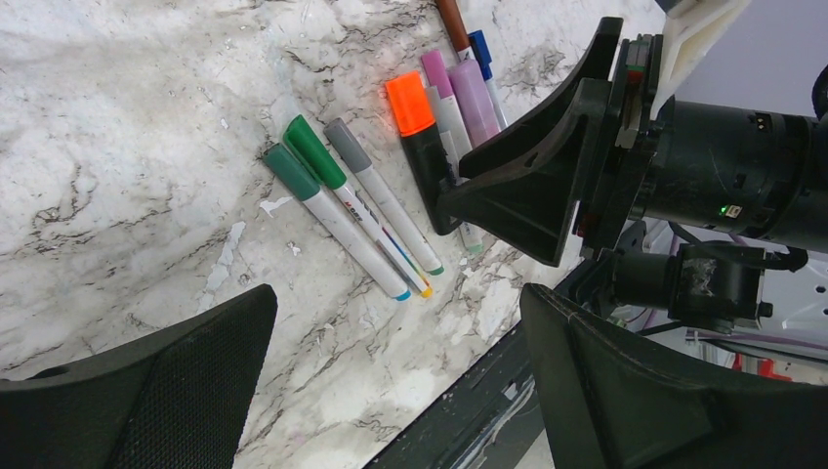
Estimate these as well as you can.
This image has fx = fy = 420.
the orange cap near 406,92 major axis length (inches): 1.3
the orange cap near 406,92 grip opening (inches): 0.9
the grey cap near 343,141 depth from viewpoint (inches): 9.1
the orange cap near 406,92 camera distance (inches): 10.0
